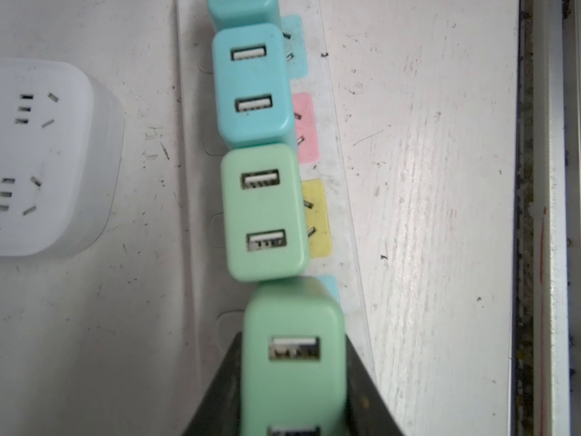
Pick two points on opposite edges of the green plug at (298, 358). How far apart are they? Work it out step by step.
Real size ≈ 2.5 cm
Endpoints: (242, 358), (345, 358)
Apparent size = 345 − 242 = 103 px
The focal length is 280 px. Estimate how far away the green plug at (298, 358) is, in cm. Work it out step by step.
Depth = focal length × real size ÷ apparent size = 280 × 2.5 ÷ 103 = 6.8 cm
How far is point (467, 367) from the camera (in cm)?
14.7
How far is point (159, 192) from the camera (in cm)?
16.6
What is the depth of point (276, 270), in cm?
8.2
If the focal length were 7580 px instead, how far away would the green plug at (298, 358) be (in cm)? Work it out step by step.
Depth = focal length × real size ÷ apparent size = 7580 × 2.5 ÷ 103 = 184.0 cm
